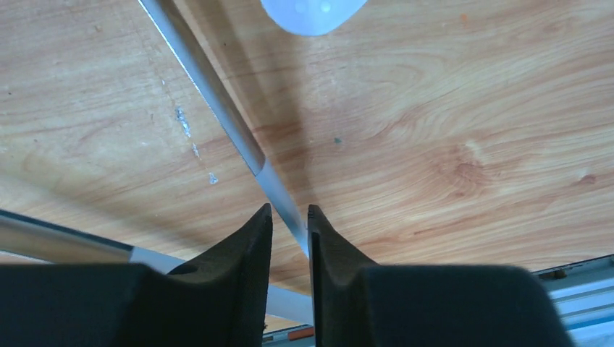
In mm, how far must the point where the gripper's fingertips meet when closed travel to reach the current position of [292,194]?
20

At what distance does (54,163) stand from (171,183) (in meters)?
0.05

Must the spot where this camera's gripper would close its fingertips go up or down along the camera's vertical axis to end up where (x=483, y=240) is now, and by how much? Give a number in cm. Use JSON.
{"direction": "down", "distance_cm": 2.7}

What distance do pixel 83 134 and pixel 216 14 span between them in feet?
0.26

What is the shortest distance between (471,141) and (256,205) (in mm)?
119

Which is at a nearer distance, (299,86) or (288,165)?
(299,86)

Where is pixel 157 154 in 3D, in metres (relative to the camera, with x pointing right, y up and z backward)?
(-0.069, 0.008, -0.146)

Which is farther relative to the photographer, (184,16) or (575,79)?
(575,79)

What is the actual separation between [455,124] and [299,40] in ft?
0.29

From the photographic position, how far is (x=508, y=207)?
0.19m

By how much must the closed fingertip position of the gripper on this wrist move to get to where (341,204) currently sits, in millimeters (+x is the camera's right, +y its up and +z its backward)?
(27, 1, -27)

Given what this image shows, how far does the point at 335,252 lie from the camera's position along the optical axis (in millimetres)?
88

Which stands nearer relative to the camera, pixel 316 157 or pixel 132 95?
pixel 132 95

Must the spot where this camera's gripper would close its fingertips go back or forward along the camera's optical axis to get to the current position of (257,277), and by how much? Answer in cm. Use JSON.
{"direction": "back", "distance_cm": 3.8}

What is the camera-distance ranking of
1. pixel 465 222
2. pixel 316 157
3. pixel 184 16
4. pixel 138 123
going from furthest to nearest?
pixel 465 222, pixel 316 157, pixel 138 123, pixel 184 16

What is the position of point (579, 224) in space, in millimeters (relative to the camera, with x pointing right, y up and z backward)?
(188, -36, -210)

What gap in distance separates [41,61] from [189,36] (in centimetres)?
5.8

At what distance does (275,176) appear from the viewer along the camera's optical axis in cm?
15.6

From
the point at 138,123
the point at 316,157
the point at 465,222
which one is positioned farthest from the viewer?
the point at 465,222

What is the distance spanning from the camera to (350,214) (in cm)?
18.1

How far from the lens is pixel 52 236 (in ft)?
0.52

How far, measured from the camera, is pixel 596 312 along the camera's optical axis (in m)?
0.28

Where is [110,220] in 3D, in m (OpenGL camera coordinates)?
(-0.102, -0.026, -0.163)

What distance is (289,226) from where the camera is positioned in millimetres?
171

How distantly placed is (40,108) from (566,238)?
31.6 centimetres

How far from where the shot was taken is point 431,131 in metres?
0.16

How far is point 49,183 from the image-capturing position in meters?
0.15
